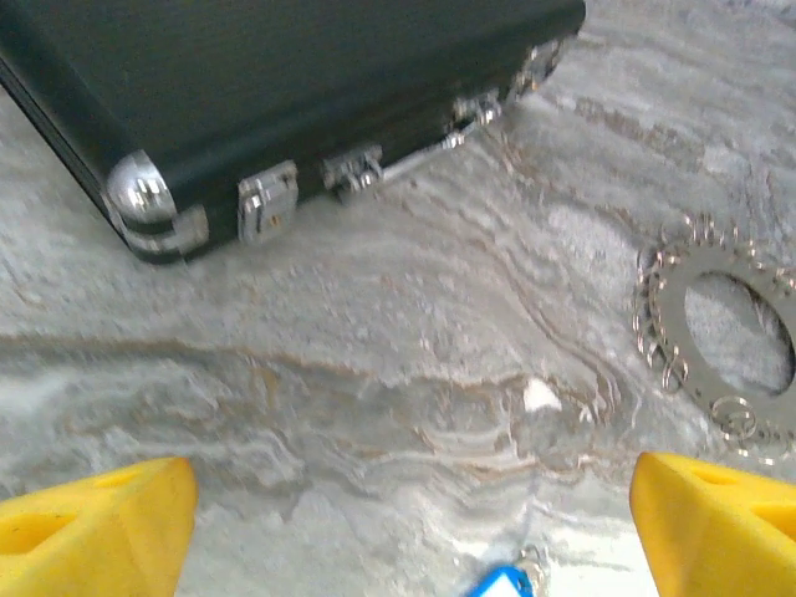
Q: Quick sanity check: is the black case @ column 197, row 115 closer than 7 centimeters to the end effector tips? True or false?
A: False.
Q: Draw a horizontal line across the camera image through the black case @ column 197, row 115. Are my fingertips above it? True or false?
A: False.
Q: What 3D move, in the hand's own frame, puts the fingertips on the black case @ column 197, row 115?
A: Left by 7.8 centimeters, then up by 5.6 centimeters, then forward by 11.8 centimeters.
